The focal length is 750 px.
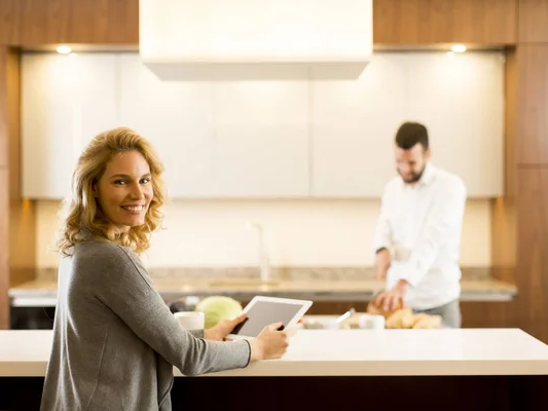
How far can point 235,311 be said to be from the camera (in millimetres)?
2558

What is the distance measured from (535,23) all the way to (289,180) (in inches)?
68.0

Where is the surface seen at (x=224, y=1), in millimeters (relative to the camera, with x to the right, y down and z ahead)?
(-163, -674, 2468)

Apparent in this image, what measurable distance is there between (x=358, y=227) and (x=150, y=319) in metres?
3.35

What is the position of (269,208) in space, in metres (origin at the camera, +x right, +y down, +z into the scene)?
(-0.03, 0.02, 5.04)

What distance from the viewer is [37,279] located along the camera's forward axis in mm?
4962

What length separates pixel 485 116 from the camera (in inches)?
181

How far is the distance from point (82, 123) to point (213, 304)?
8.04ft

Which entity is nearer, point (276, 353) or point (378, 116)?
point (276, 353)

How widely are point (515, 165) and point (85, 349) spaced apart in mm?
3268

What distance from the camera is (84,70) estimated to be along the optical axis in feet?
15.2

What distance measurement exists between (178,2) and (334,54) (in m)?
0.54

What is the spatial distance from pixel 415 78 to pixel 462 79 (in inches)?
11.2

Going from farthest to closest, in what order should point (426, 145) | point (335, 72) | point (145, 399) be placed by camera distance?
1. point (426, 145)
2. point (335, 72)
3. point (145, 399)

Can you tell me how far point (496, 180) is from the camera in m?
4.60

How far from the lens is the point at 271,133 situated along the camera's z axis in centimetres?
463

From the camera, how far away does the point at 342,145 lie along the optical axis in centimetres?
462

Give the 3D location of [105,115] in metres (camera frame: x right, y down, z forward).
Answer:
(-1.04, -0.56, 4.62)

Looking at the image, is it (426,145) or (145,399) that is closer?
(145,399)

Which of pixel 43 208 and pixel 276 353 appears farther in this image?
pixel 43 208

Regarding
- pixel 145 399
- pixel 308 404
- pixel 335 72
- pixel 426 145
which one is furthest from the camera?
pixel 426 145

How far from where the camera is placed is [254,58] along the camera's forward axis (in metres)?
2.48

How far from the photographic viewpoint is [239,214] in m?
5.04
